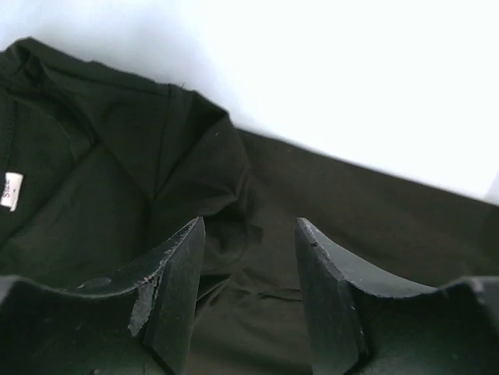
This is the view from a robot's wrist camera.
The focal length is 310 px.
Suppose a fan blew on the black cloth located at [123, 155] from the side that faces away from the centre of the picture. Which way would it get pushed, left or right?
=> Right
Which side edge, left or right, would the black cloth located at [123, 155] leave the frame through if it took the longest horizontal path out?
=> Right
